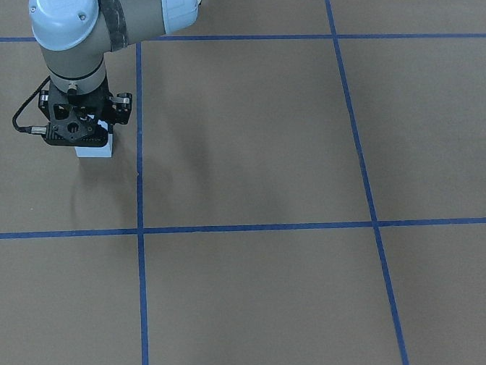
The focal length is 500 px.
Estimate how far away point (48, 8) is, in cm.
53.7
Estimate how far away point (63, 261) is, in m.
0.808
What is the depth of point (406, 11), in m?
1.063
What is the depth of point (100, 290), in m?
0.791
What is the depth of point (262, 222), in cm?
84.9
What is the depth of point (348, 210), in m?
0.873
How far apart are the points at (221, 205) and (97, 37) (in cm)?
39.4
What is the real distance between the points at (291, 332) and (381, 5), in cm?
71.6
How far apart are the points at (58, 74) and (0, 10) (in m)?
0.481
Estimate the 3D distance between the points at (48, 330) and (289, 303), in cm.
37.9
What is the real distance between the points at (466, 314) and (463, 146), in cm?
31.0
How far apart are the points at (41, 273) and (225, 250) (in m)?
0.300
